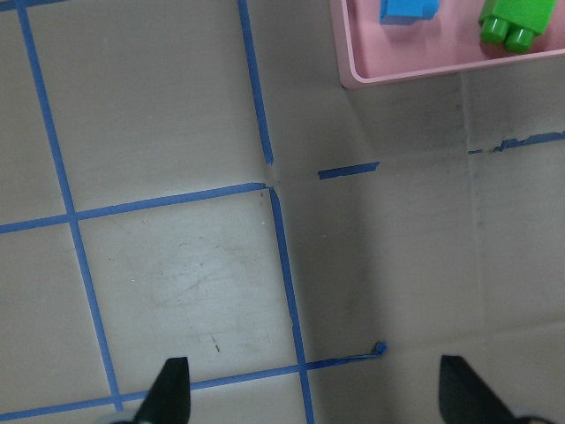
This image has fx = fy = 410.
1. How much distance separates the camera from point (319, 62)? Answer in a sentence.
Looking through the camera, point (319, 62) is about 46.8 centimetres away.
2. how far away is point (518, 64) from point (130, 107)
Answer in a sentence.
The real-world distance between point (130, 107) and point (518, 64) is approximately 45.3 centimetres.
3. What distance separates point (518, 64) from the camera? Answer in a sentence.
The depth of point (518, 64) is 47.7 centimetres.
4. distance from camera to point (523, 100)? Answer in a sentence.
Point (523, 100) is at a depth of 48.4 centimetres.
